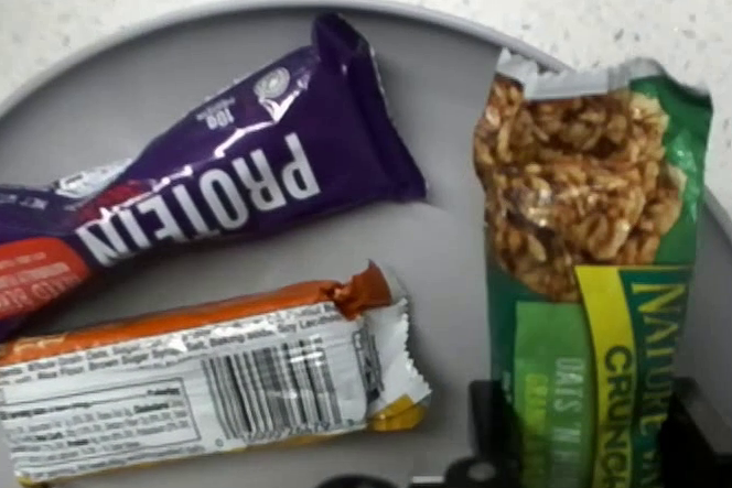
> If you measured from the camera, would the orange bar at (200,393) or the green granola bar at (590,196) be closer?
The closer one is the green granola bar.
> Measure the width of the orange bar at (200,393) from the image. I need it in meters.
About 0.039m, judging by the image.
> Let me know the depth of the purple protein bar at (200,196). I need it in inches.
Somewhere near 7.6in.
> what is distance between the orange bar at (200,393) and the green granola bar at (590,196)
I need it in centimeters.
Best guess: 11.6cm.
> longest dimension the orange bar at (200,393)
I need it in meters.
That's around 0.111m.
